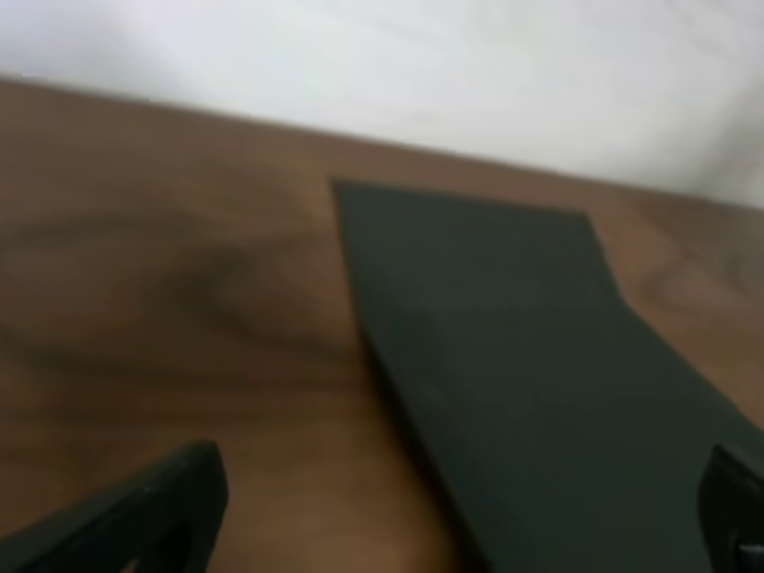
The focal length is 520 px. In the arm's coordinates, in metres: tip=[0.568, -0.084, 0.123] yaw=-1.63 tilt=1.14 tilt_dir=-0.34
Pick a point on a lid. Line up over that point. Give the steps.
Lid: at (535, 350)
Spot straight below the gripper: (273, 553)
Offset right in the image: about 0.124 m
Offset up in the image: about 0.114 m
Image right, in the arm's axes = (cos(yaw), sin(yaw)) = (cos(-1.63), sin(-1.63)) = (-0.059, -0.998)
Image up, in the arm's axes = (-sin(yaw), cos(yaw)) = (0.998, -0.059)
Move = offset right * image right + offset up * image up = 0.124 * (-0.059, -0.998) + 0.114 * (0.998, -0.059) = (0.106, -0.130) m
Goal = tip + move = (0.568, -0.084) + (0.106, -0.130) = (0.674, -0.214) m
Distance to move = sqrt(0.106^2 + (-0.130)^2) = 0.168 m
Lined up before the move (within 0.02 m)? 0.168 >= 0.02, so no
